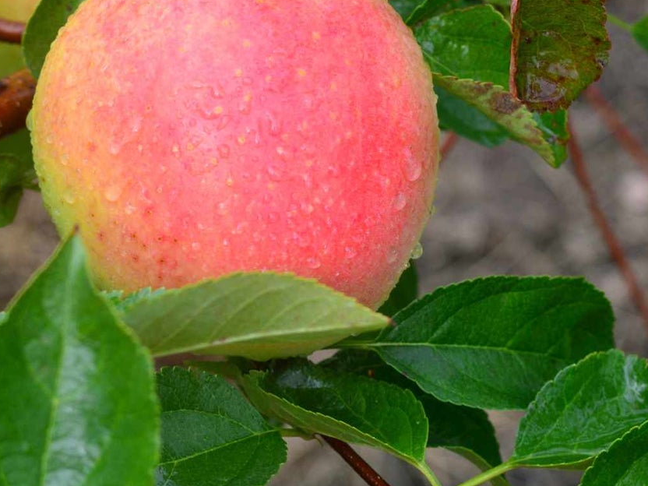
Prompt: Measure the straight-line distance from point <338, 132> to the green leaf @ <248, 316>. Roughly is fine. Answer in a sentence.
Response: Point <338, 132> and the green leaf @ <248, 316> are 46 mm apart.

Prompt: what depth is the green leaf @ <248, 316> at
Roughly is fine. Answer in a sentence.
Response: From the viewpoint of this photo, the green leaf @ <248, 316> is 329 mm away.

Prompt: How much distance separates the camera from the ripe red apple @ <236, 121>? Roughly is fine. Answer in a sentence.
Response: The distance from the camera to the ripe red apple @ <236, 121> comes out to 355 mm.

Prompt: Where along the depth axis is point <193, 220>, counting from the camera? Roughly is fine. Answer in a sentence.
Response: From the lens, point <193, 220> is about 353 mm away.

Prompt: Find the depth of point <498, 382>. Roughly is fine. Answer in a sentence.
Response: The z-distance from the camera to point <498, 382> is 414 mm.

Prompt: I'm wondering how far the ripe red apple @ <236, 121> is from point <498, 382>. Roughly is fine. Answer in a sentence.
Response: The ripe red apple @ <236, 121> lies at a distance from point <498, 382> of about 105 mm.

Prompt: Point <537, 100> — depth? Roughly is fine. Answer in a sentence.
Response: The estimated depth of point <537, 100> from the camera is 369 mm.

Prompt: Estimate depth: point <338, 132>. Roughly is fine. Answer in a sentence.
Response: The scene depth at point <338, 132> is 358 mm.

